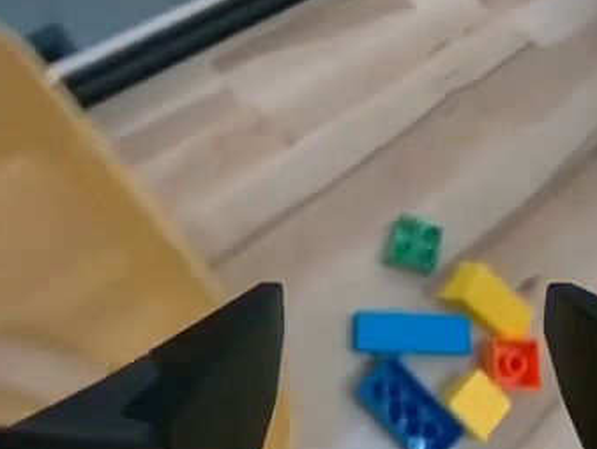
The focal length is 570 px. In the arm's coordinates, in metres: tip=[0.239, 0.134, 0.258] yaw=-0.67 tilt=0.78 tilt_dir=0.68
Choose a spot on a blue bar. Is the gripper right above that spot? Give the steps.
Blue bar: pixel (412, 331)
Spot straight below the gripper: (293, 404)
Offset right in the picture ≈ 0.072 m
Offset up in the picture ≈ 0.044 m
Picture right, in the arm's axes = (cos(yaw), sin(yaw)) = (cos(-0.67), sin(-0.67)) = (0.784, -0.621)
Picture up, in the arm's axes = (-sin(yaw), cos(yaw)) = (0.621, 0.784)
Move = offset right · picture right + offset up · picture up = 0.072 · (0.784, -0.621) + 0.044 · (0.621, 0.784) = (0.084, -0.010) m
Target = tip + move = (0.239, 0.134) + (0.084, -0.010) = (0.323, 0.124) m
Length of the move = √(0.084² + (-0.010)²) = 0.085 m
Lined up (within 0.02 m)? 0.085 ≥ 0.02, so no
